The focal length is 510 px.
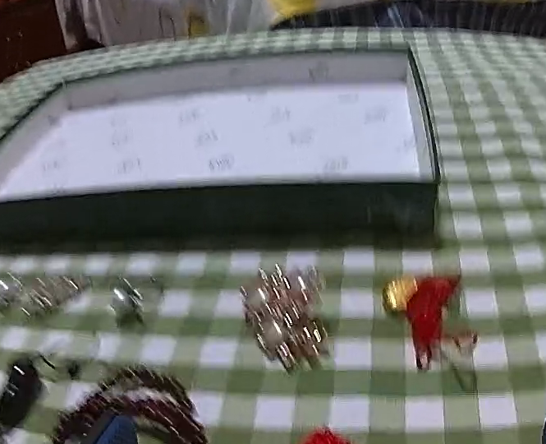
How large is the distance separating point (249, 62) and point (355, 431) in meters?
0.336

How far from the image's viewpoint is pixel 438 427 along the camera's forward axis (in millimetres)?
167

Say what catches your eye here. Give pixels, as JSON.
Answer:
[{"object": "black cord", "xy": [6, 421]}]

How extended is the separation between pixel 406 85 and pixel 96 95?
0.288 meters

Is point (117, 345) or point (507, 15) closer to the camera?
point (117, 345)

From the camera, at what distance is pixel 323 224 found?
0.258 metres

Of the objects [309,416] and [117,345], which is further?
[117,345]

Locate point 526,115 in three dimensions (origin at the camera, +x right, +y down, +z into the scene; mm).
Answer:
(195, -88, 353)

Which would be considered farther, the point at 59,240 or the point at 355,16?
the point at 355,16

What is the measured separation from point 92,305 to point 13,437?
0.268ft

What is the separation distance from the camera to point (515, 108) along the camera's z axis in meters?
0.363

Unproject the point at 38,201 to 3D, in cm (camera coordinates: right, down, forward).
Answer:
(-13.9, -1.5, 27.5)

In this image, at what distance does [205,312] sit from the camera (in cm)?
23.2

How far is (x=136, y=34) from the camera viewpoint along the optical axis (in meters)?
1.266

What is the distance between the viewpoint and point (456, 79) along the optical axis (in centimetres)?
42.3

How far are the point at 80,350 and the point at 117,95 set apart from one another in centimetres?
30.1

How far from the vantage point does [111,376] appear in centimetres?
20.9

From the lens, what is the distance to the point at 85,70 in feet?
2.148
